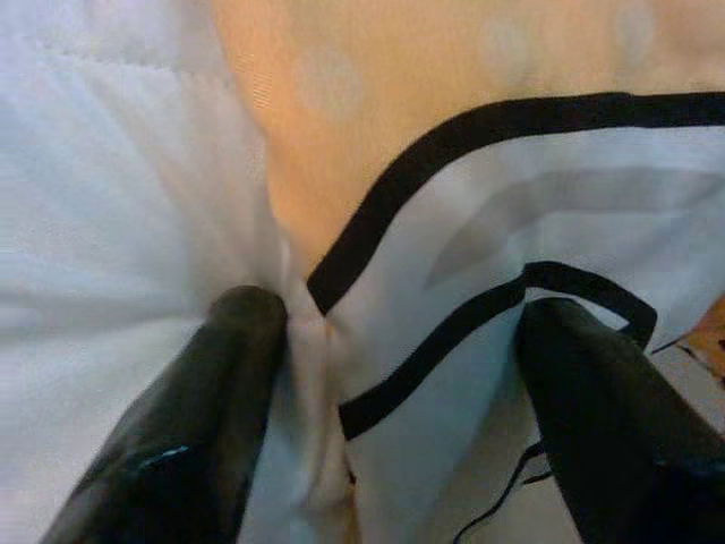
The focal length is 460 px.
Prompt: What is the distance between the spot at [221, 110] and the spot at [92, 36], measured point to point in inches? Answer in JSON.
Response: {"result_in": 0.9}

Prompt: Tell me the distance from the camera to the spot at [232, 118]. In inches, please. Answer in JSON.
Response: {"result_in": 3.3}

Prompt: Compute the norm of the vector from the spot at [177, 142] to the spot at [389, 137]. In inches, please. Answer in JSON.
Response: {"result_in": 1.6}

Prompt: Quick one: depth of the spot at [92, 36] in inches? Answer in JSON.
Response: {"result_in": 3.1}

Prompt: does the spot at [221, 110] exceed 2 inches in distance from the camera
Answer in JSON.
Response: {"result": true}

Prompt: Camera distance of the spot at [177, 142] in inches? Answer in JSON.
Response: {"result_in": 3.3}

